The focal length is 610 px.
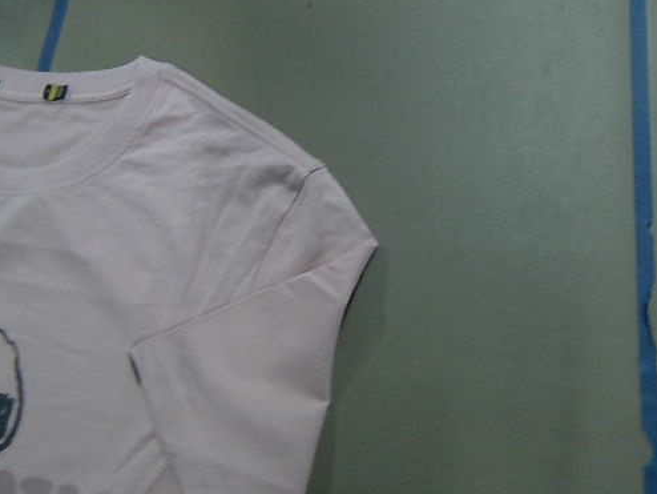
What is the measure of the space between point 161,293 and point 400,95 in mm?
193

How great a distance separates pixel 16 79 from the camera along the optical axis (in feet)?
1.473

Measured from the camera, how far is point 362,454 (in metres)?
0.333

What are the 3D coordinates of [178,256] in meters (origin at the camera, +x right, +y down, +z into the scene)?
(-0.093, 0.006, 0.387)

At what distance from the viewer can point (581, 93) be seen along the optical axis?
0.362 meters

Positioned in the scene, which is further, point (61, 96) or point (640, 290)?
point (61, 96)

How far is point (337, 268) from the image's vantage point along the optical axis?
0.364 m

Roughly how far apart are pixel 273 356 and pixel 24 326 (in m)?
0.161

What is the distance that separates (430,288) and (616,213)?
0.370 ft

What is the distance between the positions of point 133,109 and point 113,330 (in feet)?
0.492

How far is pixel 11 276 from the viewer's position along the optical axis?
1.329 feet

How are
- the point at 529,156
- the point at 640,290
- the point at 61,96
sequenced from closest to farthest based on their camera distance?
1. the point at 640,290
2. the point at 529,156
3. the point at 61,96

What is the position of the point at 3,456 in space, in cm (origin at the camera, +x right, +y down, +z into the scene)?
(-19.1, 12.2, 37.4)

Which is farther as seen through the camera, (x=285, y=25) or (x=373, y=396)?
(x=285, y=25)

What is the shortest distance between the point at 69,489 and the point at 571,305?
0.300 meters

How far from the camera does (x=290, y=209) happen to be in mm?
380

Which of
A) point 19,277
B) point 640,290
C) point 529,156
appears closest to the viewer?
point 640,290

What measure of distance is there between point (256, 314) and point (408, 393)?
10.0 cm

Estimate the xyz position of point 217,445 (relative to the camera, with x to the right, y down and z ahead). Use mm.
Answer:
(-62, 110, 350)

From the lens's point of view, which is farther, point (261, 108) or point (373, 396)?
point (261, 108)

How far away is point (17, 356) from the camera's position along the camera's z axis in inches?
15.32

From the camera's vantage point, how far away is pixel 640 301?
12.75 inches

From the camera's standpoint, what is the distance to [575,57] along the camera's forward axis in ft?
1.210
